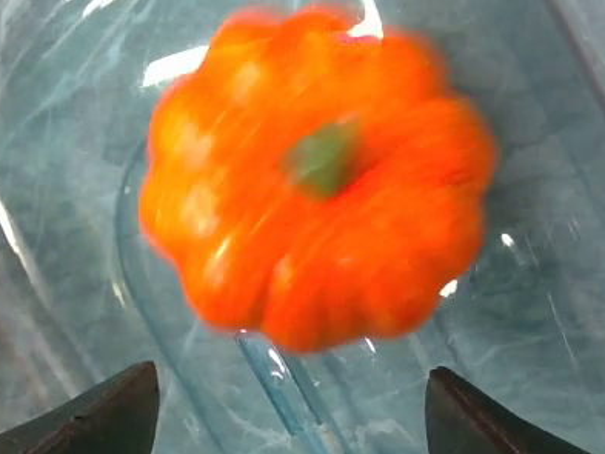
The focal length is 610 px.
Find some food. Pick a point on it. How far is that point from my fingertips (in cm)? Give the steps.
Where the fingertips would meet: pixel (287, 379), depth ~ 14.9 cm
Food: pixel (322, 168), depth ~ 12.4 cm
Forward = object depth - fingertip depth = 12.4 - 14.9 = -2.5 cm
Right of the fingertips ~ 0.8 cm
Down from the fingertips ~ -4.6 cm
Total distance = sqrt(forward**2 + right**2 + down**2) = sqrt((-2.5)**2 + 0.8**2 + (-4.6)**2) = 5.3 cm
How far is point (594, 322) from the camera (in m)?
0.17
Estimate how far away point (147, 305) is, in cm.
22.5
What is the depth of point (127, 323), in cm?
23.2
